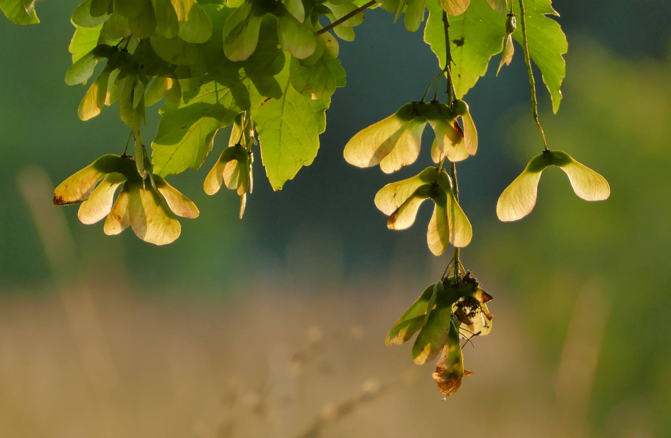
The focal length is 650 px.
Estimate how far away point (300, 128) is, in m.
0.29
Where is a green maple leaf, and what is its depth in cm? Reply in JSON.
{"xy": [289, 130], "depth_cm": 28.8}
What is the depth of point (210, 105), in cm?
26.9
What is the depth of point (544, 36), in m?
0.31
